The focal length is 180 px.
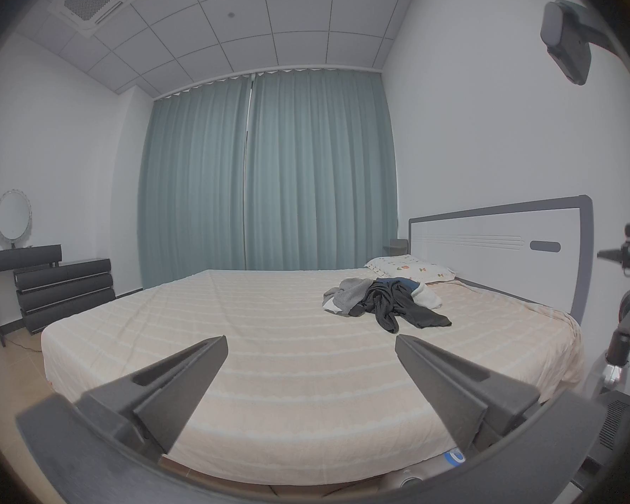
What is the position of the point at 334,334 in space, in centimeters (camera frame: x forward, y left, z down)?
(54.9, -6.4, 26.2)

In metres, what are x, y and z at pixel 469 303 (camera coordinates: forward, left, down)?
(0.668, -0.699, 0.236)

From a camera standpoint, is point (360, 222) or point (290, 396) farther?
point (360, 222)

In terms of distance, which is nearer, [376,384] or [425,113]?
[376,384]

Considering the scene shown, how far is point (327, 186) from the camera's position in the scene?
1883 mm

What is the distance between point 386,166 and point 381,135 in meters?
0.395

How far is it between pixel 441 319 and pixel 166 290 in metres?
1.391

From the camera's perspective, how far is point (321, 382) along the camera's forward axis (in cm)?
34.6

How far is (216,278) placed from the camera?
128.3 centimetres

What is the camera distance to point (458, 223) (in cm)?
100.3

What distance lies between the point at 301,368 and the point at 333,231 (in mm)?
1635

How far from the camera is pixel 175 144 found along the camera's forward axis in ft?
5.812

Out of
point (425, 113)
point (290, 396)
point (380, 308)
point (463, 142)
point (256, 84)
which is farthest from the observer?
point (256, 84)

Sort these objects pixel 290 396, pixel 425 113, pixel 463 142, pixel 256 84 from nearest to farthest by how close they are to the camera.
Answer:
pixel 290 396 < pixel 463 142 < pixel 425 113 < pixel 256 84

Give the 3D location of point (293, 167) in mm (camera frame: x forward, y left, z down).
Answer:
(1852, 231, -903)

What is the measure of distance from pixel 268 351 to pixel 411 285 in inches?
25.28

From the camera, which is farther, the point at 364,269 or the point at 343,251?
the point at 343,251

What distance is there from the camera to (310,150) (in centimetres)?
183.8

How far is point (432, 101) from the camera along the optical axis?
103.1cm

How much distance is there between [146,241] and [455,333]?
3.060 m

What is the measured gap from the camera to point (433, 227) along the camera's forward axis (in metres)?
1.271

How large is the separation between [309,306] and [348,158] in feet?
5.598

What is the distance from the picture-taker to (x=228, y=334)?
522 mm
